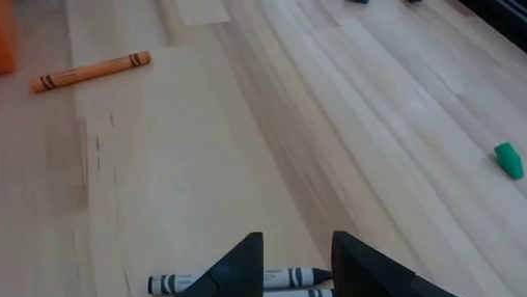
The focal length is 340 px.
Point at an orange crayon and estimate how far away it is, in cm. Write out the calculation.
Location: (59, 79)
Endpoints: (31, 86), (151, 56)
Size in the image = sqrt((151 - 31)^2 + (86 - 56)^2) = 124 px
Real size: about 8.3 cm
Depth = focal length * real size / size in the image = 340 * 8.3 / 124 = 22.8 cm
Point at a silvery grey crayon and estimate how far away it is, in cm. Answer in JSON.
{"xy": [295, 276], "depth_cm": 16.5}
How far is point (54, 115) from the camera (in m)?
0.217
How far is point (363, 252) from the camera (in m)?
0.088
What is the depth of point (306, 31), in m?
0.300
